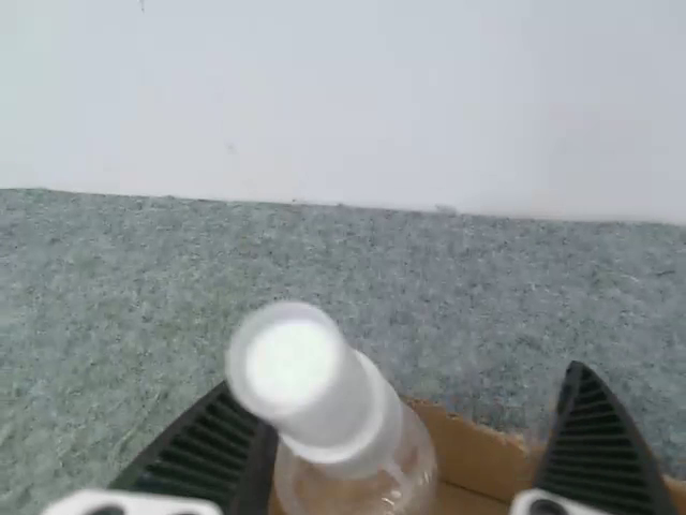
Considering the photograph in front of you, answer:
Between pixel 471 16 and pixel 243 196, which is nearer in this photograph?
pixel 471 16

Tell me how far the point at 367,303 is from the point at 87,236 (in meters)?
0.268

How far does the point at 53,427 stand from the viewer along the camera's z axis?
1.063 feet

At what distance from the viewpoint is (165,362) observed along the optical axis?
346 millimetres

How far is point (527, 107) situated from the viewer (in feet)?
1.188

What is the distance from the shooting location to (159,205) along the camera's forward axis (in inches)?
18.21

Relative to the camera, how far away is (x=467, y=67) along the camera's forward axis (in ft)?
1.126

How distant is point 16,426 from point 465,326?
0.318 meters

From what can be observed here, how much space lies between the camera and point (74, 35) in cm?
35.9

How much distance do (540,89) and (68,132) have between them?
394 mm

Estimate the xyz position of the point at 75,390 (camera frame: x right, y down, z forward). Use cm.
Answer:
(-19.5, 9.2, 34.1)

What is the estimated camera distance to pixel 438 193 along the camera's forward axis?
0.427m

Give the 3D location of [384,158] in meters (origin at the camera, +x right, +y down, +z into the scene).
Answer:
(0.027, -0.085, 0.409)

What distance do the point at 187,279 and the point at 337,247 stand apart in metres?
0.127

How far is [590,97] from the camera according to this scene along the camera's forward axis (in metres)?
0.349

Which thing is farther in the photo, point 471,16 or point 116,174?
point 116,174

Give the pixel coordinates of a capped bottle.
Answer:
[354, 456]
